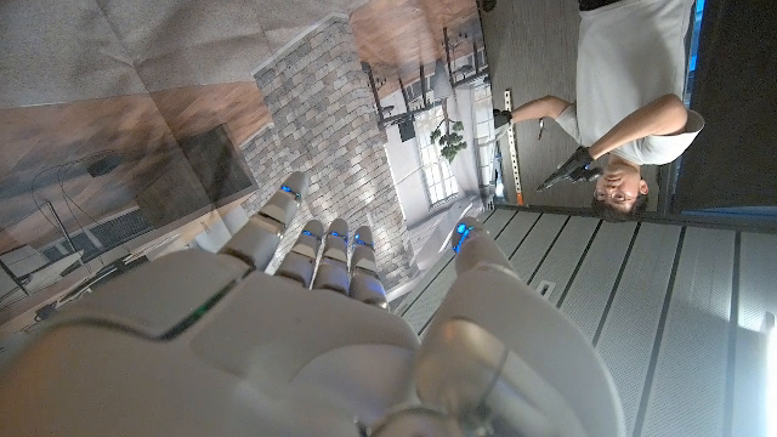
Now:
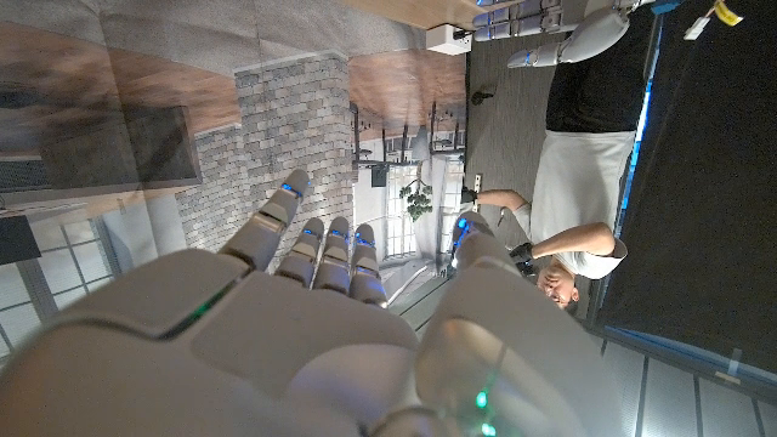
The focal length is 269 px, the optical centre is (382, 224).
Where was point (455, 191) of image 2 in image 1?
[487, 117]
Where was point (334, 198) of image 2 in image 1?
[370, 165]
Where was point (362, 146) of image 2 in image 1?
[383, 103]
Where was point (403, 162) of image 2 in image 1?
[427, 105]
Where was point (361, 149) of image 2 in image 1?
[383, 108]
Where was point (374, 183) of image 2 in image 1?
[404, 137]
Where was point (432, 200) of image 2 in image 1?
[465, 135]
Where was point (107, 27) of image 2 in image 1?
[144, 75]
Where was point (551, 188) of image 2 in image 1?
[598, 78]
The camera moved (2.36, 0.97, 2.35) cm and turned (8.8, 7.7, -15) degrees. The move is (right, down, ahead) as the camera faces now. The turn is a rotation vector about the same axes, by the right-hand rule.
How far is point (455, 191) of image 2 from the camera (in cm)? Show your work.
Match in image 1: (487, 117)
Lens distortion: small, but non-square pixels can throw off triangulation
Depth by eye ≈ 114.1 cm
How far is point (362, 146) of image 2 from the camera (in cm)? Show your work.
Match in image 1: (383, 103)
Lens distortion: small, but non-square pixels can throw off triangulation
Depth by eye ≈ 76.3 cm
